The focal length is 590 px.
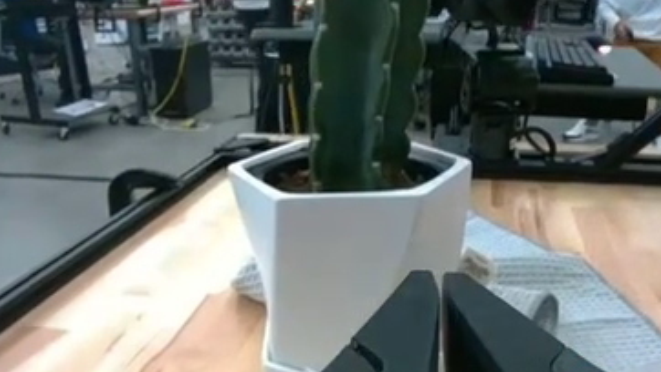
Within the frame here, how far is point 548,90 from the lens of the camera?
3.272 feet

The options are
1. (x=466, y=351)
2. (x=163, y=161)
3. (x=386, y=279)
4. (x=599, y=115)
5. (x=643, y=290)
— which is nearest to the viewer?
(x=466, y=351)

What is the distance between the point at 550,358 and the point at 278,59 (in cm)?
114.4

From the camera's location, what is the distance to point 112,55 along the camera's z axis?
16.320 ft

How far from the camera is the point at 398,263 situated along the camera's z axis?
303mm

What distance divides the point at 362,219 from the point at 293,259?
0.043m

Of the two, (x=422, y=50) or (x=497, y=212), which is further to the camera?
(x=497, y=212)

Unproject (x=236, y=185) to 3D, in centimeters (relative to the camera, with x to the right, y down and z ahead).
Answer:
(-5.3, 0.0, 34.9)

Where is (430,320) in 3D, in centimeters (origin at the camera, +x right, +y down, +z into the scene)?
(1.4, 1.9, 8.2)

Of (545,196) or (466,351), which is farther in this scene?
(545,196)

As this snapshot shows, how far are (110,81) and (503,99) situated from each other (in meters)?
4.524

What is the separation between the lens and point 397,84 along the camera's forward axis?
32.5 cm

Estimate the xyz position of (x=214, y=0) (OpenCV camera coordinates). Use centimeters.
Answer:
(-95.2, -154.3, 504.9)

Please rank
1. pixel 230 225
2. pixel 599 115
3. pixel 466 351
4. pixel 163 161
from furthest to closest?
pixel 163 161
pixel 599 115
pixel 230 225
pixel 466 351

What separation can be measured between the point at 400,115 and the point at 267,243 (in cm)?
10.3

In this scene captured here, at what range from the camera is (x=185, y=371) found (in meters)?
0.421

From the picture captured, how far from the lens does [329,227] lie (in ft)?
0.982

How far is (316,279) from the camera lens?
1.021 feet

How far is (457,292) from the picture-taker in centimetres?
9.3

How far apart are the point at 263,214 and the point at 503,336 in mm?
245

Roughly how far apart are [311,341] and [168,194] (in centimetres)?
43.0

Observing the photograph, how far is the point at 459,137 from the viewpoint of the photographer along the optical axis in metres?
0.853

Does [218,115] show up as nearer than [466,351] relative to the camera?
No
